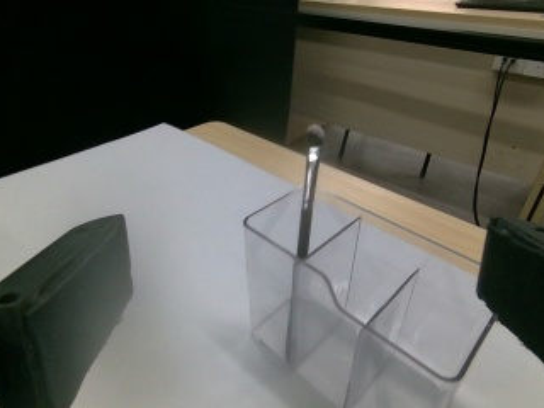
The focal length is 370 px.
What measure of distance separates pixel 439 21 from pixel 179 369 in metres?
1.27

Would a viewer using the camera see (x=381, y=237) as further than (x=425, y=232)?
No

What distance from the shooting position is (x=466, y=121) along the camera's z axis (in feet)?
4.20

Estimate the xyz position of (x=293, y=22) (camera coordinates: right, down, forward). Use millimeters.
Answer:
(68, -577, 1172)

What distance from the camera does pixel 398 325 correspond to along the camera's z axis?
0.733 ft

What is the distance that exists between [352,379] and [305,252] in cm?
8.0

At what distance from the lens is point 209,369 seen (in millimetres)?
243

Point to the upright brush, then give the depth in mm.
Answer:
[306, 196], 234 mm

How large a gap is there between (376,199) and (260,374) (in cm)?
27.0

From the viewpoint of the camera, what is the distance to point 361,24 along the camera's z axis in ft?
3.27

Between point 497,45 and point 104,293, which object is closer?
point 104,293

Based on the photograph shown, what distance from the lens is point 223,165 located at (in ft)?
1.54

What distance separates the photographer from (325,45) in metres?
1.51

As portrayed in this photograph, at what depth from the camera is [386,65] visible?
54.41 inches

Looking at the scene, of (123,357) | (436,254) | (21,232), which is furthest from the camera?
(21,232)

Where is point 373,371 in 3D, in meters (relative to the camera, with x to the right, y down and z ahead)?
(0.049, 0.081, 0.178)

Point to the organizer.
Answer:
(354, 313)

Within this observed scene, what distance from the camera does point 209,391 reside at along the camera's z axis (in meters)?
0.23

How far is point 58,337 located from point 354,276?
20.5cm
